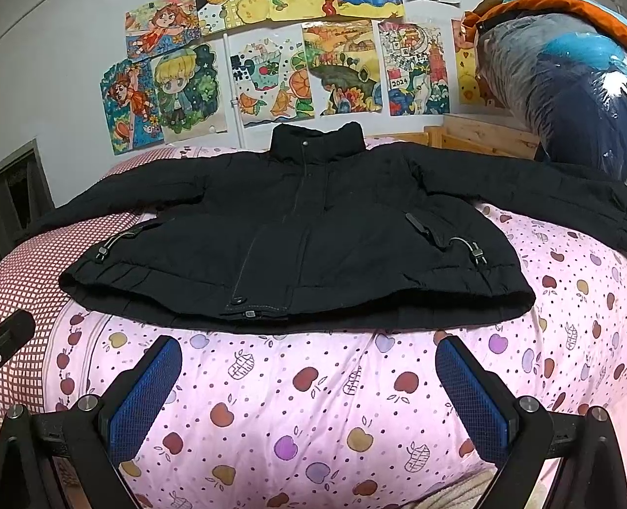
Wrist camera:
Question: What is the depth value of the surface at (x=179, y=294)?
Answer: 0.285 m

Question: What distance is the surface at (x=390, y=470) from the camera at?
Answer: 0.180 m

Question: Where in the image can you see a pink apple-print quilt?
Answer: (x=328, y=411)

